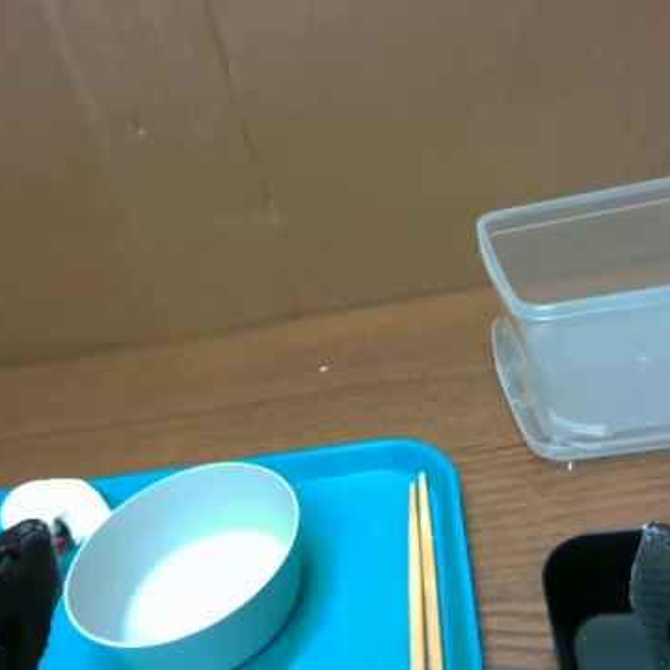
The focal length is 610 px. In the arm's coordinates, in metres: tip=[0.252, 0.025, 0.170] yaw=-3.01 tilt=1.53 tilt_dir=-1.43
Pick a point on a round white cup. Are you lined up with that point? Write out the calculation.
Round white cup: at (185, 568)
Going straight down, the gripper lands: below the picture
Gap right in the picture ≈ -0.136 m
Gap up in the picture ≈ 0.179 m
Picture right, in the arm's axes = (cos(yaw), sin(yaw)) = (cos(-3.01), sin(-3.01)) = (-0.991, -0.131)
Picture up, in the arm's axes = (-sin(yaw), cos(yaw)) = (0.131, -0.991)
Move = gap right × picture right + gap up × picture up = -0.136 × (-0.991, -0.131) + 0.179 × (0.131, -0.991) = (0.158, -0.160) m
Target = tip + move = (0.252, 0.025) + (0.158, -0.160) = (0.410, -0.135) m
Length of the move = √(0.158² + (-0.160)²) = 0.225 m
Lined up (within 0.02 m)? 0.225 ≥ 0.02, so no
